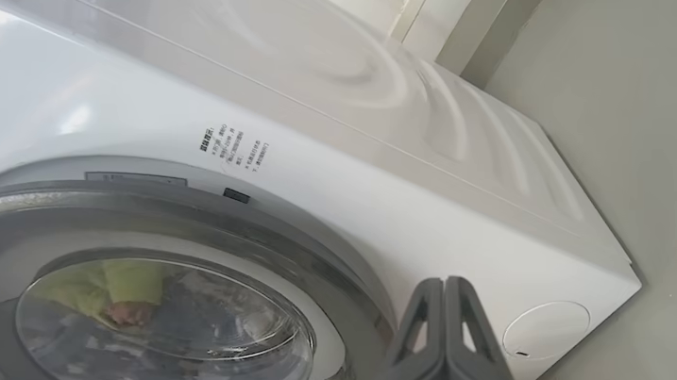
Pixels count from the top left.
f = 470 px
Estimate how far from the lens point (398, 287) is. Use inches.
17.4in

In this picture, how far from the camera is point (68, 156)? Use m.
0.386m

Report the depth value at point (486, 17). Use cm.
94.9cm

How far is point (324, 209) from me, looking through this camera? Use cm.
39.7cm

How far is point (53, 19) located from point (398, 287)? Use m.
0.333m

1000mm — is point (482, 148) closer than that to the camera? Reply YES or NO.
YES

